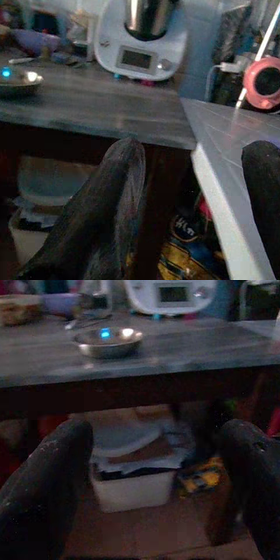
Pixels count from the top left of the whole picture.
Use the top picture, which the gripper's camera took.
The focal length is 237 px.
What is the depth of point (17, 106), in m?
0.369
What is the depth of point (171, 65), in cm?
72.4
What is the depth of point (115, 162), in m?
0.074
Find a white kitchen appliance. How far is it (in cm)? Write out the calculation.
Position in the image: (141, 41)
Endpoints: (94, 40), (186, 40)
Apparent span = 186 - 94 = 92 px
Physical span ~ 28.0 cm
Depth = focal length * physical span / apparent span = 237 * 28.0 / 92 = 72.1 cm
